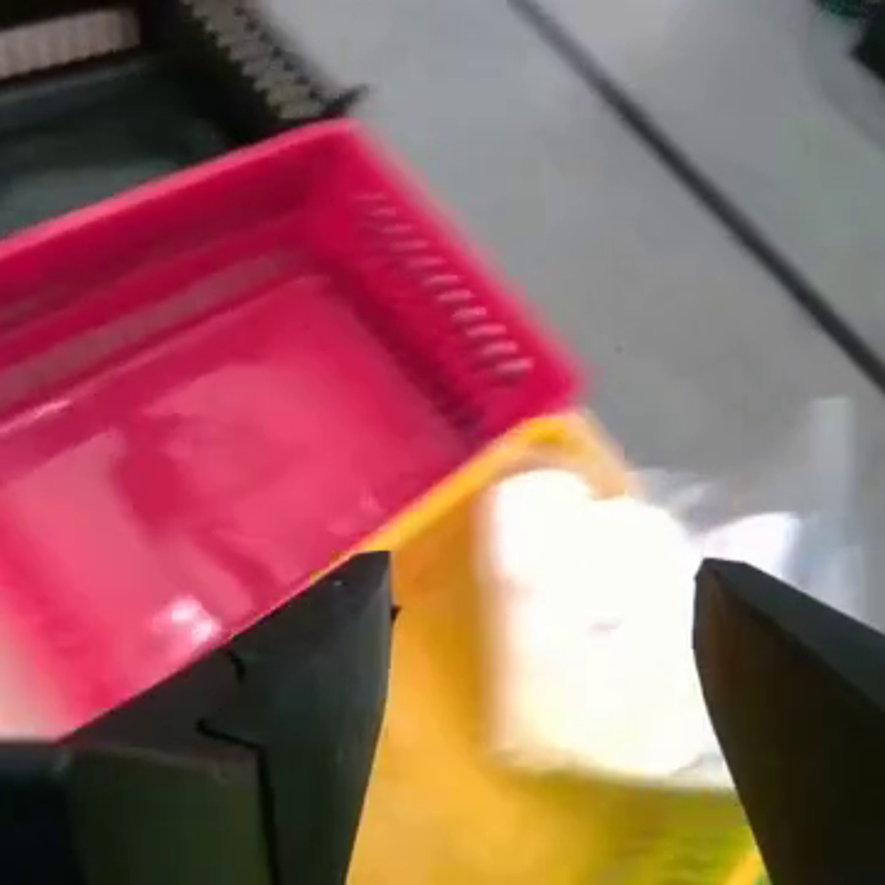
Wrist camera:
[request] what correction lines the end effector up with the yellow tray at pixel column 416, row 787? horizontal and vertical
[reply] The in-plane displacement between the gripper axis and the yellow tray at pixel column 416, row 787 amounts to 2.4cm left and 10.6cm down.
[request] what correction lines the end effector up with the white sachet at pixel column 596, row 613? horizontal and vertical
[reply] The in-plane displacement between the gripper axis and the white sachet at pixel column 596, row 613 amounts to 1.9cm right and 4.4cm down.
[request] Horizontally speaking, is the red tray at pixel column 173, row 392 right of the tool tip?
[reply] no
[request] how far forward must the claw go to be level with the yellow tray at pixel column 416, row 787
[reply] Moving straight along its axis, the tool tip reaches the level of the yellow tray at pixel column 416, row 787 after 7.4cm.
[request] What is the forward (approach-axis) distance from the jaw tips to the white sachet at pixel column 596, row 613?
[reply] Looking down the gripper's axis, the fingertips are behind the white sachet at pixel column 596, row 613 by 6.2cm.
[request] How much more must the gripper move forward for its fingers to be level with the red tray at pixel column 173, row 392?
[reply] The red tray at pixel column 173, row 392 lies ahead of the gripper tips, along the gripper axis, by 13.9cm.
